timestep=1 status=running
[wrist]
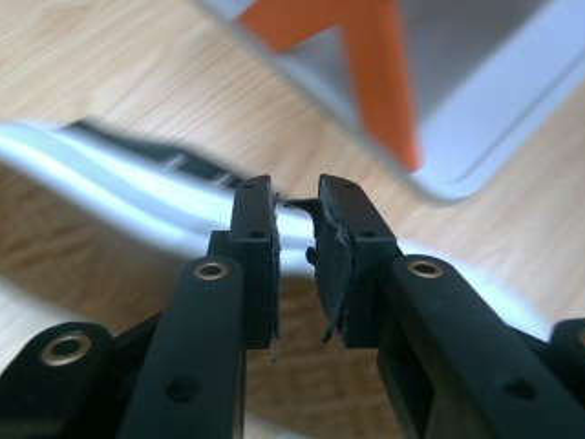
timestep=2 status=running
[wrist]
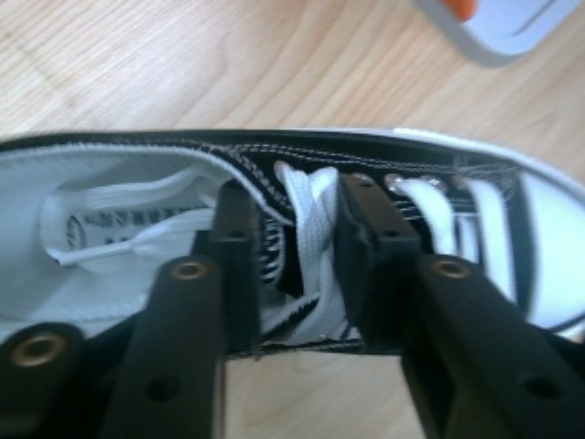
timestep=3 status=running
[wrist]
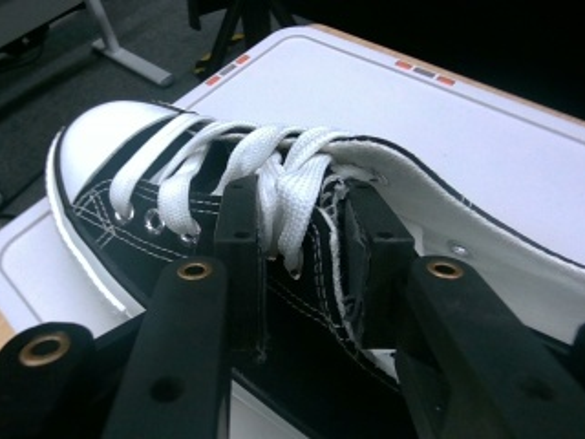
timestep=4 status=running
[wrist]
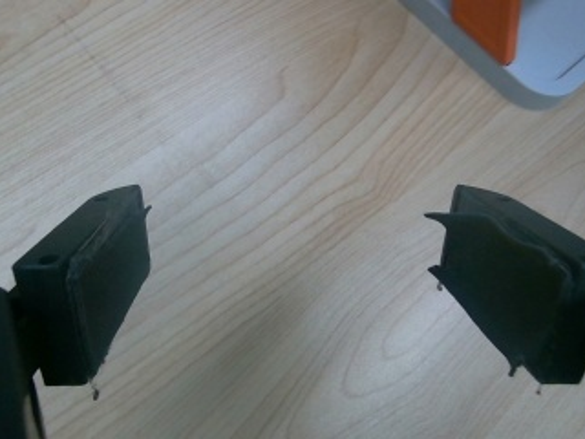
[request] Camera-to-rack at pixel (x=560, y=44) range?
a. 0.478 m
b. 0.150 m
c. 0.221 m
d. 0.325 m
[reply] c. 0.221 m
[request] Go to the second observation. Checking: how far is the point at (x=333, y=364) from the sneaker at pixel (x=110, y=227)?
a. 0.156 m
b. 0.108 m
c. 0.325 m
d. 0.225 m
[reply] b. 0.108 m
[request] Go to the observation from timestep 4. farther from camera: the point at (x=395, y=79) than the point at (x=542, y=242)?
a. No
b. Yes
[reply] b. Yes
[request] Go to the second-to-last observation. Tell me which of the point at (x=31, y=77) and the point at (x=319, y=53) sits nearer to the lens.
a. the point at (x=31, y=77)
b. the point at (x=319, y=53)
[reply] b. the point at (x=319, y=53)
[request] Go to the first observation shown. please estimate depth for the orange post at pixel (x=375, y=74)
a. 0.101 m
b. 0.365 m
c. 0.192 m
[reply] c. 0.192 m
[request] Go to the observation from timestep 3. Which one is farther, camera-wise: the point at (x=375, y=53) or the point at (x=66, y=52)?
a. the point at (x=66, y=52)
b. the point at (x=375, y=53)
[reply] a. the point at (x=66, y=52)
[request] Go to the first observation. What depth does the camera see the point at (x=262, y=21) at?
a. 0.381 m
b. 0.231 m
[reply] b. 0.231 m
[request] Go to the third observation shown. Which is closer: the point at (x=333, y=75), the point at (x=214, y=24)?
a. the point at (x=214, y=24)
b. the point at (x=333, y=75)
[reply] b. the point at (x=333, y=75)
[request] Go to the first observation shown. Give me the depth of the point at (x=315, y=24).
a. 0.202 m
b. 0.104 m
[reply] a. 0.202 m
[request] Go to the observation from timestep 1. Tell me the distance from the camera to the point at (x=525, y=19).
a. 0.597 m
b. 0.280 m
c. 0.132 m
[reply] b. 0.280 m
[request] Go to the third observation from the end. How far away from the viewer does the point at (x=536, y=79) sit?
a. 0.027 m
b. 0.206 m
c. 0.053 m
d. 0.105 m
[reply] b. 0.206 m
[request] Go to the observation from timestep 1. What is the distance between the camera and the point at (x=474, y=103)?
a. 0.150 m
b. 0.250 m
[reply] b. 0.250 m
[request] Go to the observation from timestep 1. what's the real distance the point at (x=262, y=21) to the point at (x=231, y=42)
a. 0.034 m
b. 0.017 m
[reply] a. 0.034 m
